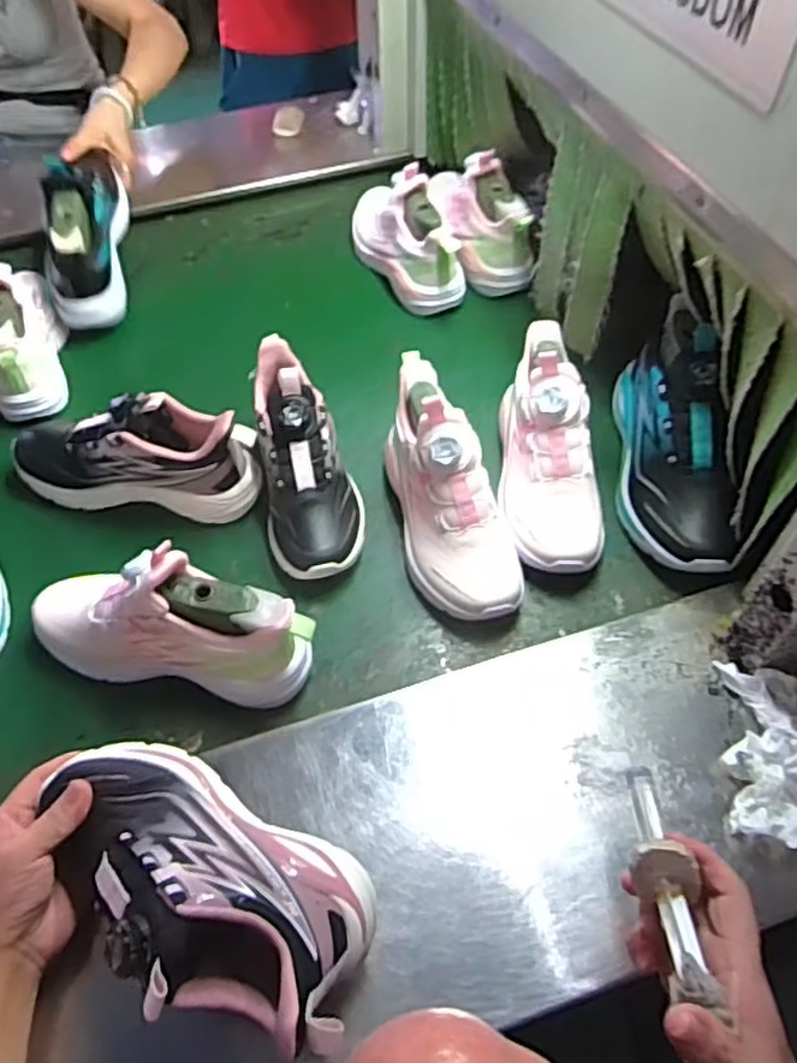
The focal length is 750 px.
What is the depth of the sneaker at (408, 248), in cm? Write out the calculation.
Edges: (378, 186), (437, 314)
Physical size parallel to the image plane ≈ 17.6 cm
Size in the image = √((437 − 378)² + (314 − 186)²) = 141 px
Distance = focal length × physical size ÷ size in the image = 750 × 17.6 ÷ 141 = 93.6 cm
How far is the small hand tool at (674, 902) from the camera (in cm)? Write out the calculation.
Edges: (644, 768), (695, 1005)
Physical size parallel to the image plane ≈ 13.2 cm
Size in the image = √((695 − 644)² + (1005 − 768)²) = 242 px
Distance = focal length × physical size ÷ size in the image = 750 × 13.2 ÷ 242 = 40.9 cm
